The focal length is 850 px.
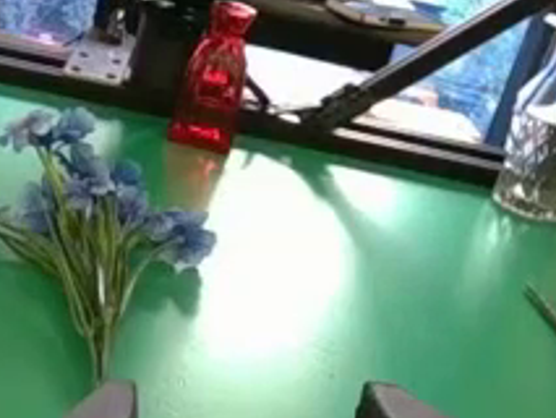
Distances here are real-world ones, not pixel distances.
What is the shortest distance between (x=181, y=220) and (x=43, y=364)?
150 mm

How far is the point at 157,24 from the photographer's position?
0.71 m

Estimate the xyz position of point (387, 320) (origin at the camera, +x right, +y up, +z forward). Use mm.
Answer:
(62, -65, 496)

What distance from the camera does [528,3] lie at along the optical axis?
730 mm

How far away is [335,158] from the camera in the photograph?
74.8 centimetres

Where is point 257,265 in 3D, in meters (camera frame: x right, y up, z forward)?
(-0.014, -0.035, 0.514)

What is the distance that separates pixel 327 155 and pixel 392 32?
36.8 centimetres

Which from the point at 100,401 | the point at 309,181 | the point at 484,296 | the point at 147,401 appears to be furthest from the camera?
the point at 309,181

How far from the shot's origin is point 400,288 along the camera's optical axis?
1.769 feet

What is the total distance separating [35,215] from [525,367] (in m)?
0.29

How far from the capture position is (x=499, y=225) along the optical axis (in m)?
0.70

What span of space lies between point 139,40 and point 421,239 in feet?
0.94

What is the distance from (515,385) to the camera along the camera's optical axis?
46.6 cm

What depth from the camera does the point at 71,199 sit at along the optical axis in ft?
1.44

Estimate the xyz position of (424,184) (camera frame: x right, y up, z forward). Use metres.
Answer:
(0.122, 0.020, 0.745)

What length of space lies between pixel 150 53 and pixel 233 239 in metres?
0.24

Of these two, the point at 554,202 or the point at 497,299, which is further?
the point at 554,202

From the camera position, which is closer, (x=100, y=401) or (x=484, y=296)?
(x=100, y=401)

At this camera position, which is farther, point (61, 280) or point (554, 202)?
point (554, 202)

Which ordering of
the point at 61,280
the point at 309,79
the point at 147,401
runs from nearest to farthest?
the point at 147,401 < the point at 61,280 < the point at 309,79

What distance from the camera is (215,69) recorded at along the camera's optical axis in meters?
0.67

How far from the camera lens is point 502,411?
436 millimetres

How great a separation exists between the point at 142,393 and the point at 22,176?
0.748 feet
